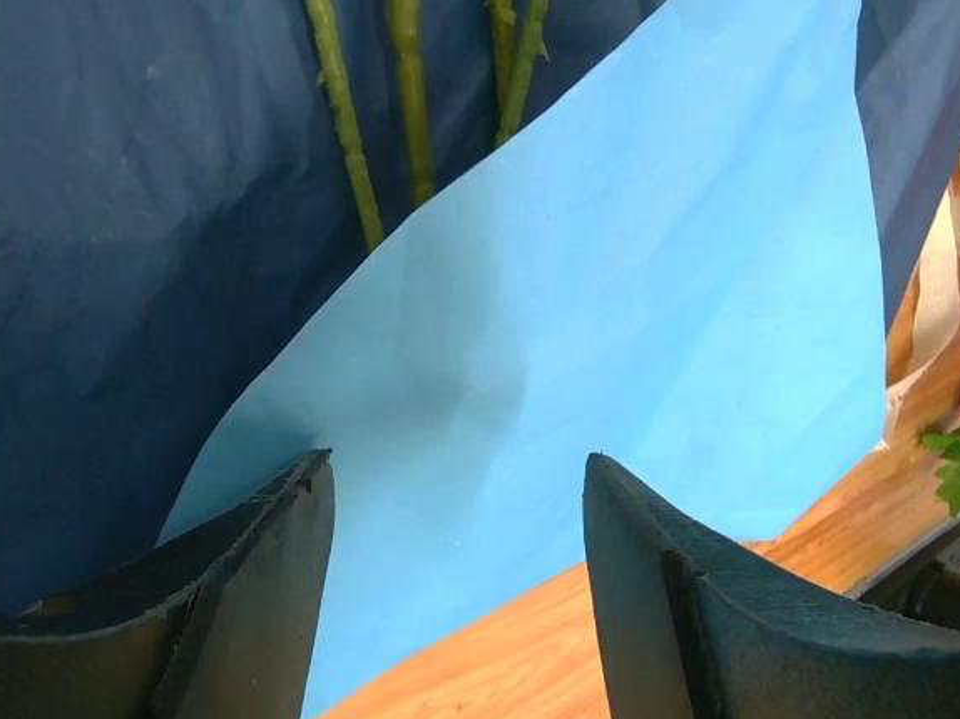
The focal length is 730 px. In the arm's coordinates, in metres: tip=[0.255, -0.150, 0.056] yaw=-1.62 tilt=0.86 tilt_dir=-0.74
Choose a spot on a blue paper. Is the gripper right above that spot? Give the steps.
Blue paper: at (698, 373)
Spot straight below the gripper: (381, 428)
Offset right in the picture ≈ 0.113 m
Offset up in the picture ≈ -0.001 m
Picture right, in the arm's axes = (cos(yaw), sin(yaw)) = (cos(-1.62), sin(-1.62)) = (-0.049, -0.999)
Picture up, in the arm's axes = (-sin(yaw), cos(yaw)) = (0.999, -0.049)
Move = offset right × picture right + offset up × picture up = 0.113 × (-0.049, -0.999) + (-0.001) × (0.999, -0.049) = (-0.007, -0.113) m
Target = tip + move = (0.255, -0.150) + (-0.007, -0.113) = (0.248, -0.263) m
Distance to move = √((-0.007)² + (-0.113)²) = 0.113 m
Lined up (within 0.02 m)? 0.113 ≥ 0.02, so no
